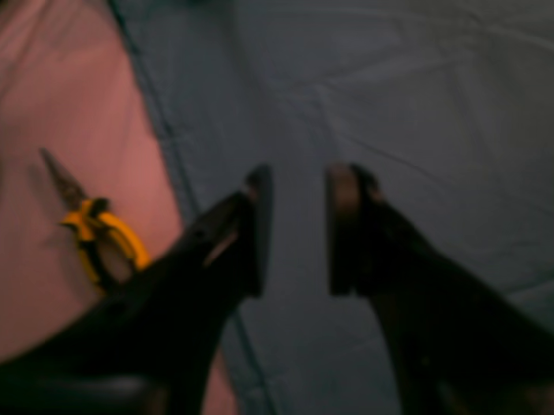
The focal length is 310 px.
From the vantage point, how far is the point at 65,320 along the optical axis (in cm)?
32.8

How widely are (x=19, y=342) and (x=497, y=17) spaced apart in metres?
0.577

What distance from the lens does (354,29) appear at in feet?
1.030

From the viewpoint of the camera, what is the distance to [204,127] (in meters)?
0.326

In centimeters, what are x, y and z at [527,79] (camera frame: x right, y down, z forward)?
(24.6, -12.7, 28.3)

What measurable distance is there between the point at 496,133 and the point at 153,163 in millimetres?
339

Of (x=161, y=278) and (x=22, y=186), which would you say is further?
(x=22, y=186)

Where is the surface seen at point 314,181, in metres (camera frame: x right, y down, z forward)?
(0.037, -0.025, 0.304)

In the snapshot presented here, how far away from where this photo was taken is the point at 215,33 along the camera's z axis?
13.18 inches

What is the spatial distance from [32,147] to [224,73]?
215 mm

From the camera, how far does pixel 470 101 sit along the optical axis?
289 mm

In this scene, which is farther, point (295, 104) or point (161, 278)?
point (295, 104)

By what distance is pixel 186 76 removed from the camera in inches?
13.17

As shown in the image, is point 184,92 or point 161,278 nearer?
point 161,278

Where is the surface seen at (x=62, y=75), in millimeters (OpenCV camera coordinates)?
(-225, -139, 355)

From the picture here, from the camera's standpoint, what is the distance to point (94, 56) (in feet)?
1.153

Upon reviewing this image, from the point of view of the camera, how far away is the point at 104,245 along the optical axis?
1.066 ft

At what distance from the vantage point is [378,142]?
0.299m

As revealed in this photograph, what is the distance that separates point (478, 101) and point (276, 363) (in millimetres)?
319

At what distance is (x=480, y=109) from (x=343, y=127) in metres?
0.135

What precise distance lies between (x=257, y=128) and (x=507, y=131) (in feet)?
0.803
